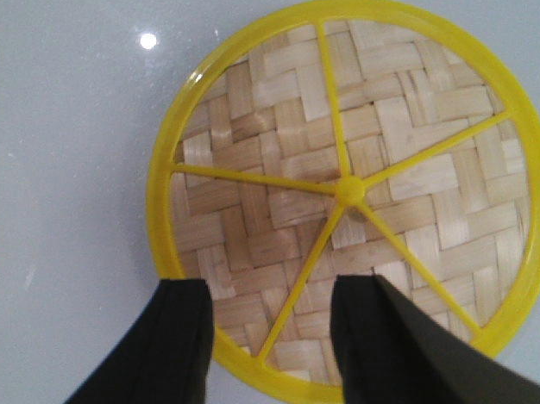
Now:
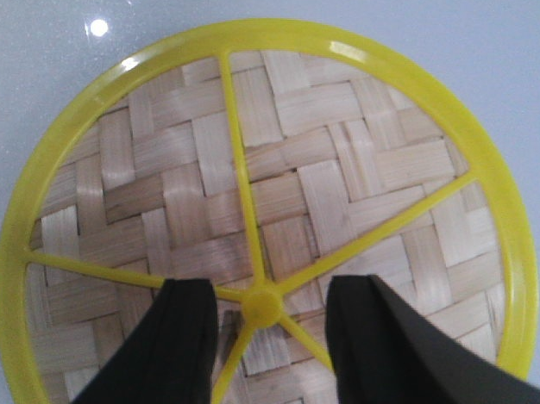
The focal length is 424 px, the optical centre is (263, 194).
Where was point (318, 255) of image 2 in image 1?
[388, 164]
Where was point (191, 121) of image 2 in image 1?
[295, 69]
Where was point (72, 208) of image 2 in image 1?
[206, 132]
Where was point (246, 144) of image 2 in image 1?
[336, 84]
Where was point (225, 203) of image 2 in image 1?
[320, 126]
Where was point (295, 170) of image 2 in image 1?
[372, 103]
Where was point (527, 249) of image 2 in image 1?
out of view
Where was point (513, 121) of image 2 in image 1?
out of view
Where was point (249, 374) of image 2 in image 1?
[335, 248]
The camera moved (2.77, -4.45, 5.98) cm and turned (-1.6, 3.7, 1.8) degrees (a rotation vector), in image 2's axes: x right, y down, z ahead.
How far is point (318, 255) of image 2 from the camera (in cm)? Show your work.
Match in image 1: (388, 164)
Lens distortion: small
Corrected for the turn = (388, 164) rotated by (1.6, -3.7, -1.8) degrees = (358, 149)
Disparity in y = 149 - 255 = -106 px
Pixels from centre = 149 - 194 = -45 px
Depth = (focal length * move down - pixels from centre * move ahead) / disparity = (424 * (-4.45) - (-45) * 5.98) / (-106) = (-1886.8 - (-269.1)) / (-106) = -1617.7 / (-106) = 15.3 cm
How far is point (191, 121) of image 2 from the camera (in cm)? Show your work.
Match in image 1: (295, 69)
Lens distortion: small
Corrected for the turn = (295, 69) rotated by (1.6, -3.7, -1.8) degrees = (264, 56)
Disparity in x = 264 - 191 = 73 px
Pixels from centre = 264 - 263 = 1 px
Depth = (focal length * move right - pixels from centre * move ahead) / disparity = (424 * 2.77 - 1 * 5.98) / 73 = (1174.48 - 5.98) / 73 = 1168.5 / 73 = 16.0 cm
